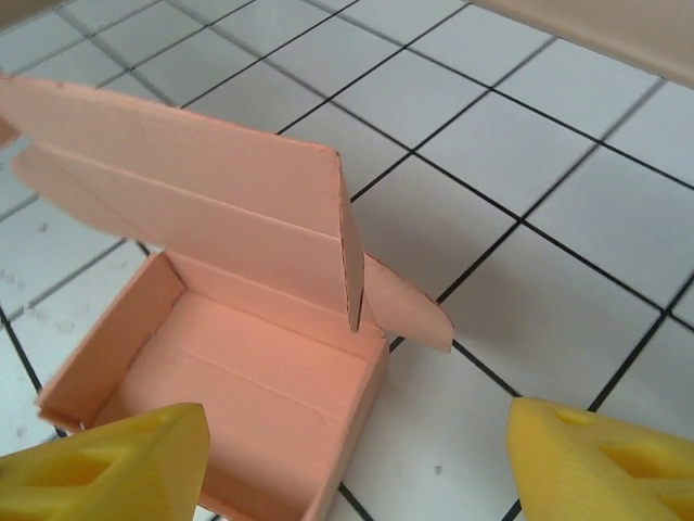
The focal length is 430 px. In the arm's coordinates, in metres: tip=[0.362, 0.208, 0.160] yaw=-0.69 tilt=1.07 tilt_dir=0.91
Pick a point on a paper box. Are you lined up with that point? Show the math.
Paper box: at (264, 309)
Spot straight below the gripper: (376, 500)
Offset right in the picture ≈ -0.062 m
Offset up in the picture ≈ 0.102 m
Picture right, in the arm's axes = (cos(yaw), sin(yaw)) = (cos(-0.69), sin(-0.69)) = (0.771, -0.637)
Picture up, in the arm's axes = (-sin(yaw), cos(yaw)) = (0.637, 0.771)
Move = offset right × picture right + offset up × picture up = -0.062 × (0.771, -0.637) + 0.102 × (0.637, 0.771) = (0.017, 0.118) m
Goal = tip + move = (0.362, 0.208) + (0.017, 0.118) = (0.379, 0.326) m
Length of the move = √(0.017² + 0.118²) = 0.119 m
Lined up (within 0.02 m)? 0.119 ≥ 0.02, so no
